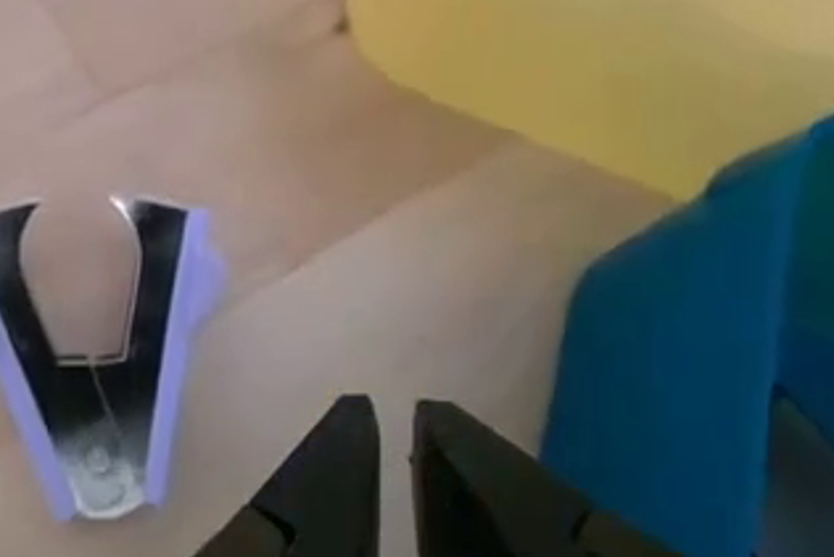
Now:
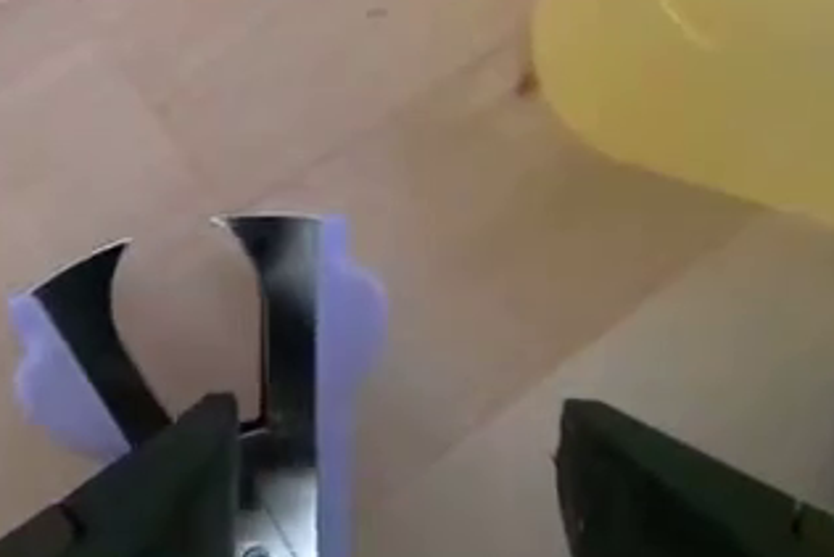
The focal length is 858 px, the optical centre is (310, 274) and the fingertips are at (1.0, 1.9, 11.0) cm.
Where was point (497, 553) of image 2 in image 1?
[281, 400]
